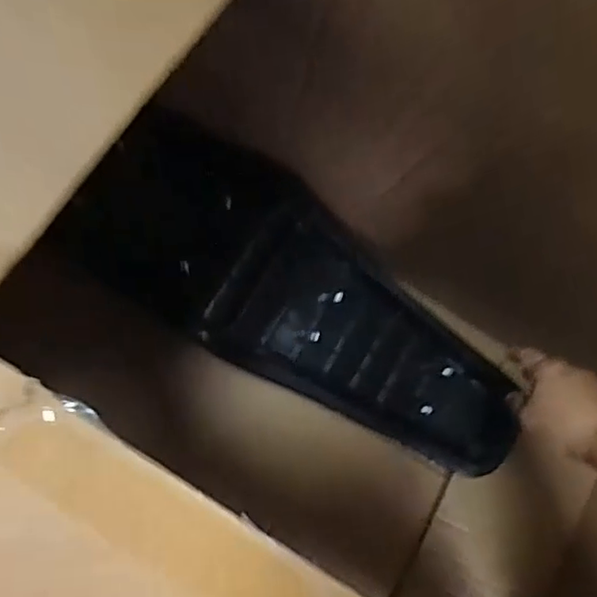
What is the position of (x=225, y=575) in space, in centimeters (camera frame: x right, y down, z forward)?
(-2.5, 9.5, 20.2)

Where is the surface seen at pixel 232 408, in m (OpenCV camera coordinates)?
(-0.085, 0.140, 0.758)

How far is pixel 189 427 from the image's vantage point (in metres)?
0.727

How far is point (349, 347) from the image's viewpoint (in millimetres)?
681

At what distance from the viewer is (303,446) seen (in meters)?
0.778

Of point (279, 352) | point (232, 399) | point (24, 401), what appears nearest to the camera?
point (24, 401)

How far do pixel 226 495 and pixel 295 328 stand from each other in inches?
9.49

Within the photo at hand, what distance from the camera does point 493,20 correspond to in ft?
0.934

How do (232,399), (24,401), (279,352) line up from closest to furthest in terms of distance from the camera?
1. (24,401)
2. (279,352)
3. (232,399)

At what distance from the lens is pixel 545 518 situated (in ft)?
2.497

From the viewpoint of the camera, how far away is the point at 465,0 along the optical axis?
28.5 centimetres

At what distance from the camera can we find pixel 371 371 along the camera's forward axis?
2.261ft

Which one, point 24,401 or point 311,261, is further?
point 311,261

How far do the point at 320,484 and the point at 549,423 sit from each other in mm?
408

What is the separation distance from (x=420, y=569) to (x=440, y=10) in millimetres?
649

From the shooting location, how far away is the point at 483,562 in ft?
2.480

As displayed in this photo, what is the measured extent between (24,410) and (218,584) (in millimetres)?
89

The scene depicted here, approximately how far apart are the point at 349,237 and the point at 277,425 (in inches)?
10.82

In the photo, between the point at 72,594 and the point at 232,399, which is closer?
the point at 72,594

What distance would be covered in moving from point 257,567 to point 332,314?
478mm

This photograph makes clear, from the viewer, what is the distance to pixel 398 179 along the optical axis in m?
0.493

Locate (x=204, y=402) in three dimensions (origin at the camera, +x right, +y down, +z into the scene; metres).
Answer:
(-0.118, 0.131, 0.743)

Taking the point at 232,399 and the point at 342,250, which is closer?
the point at 342,250
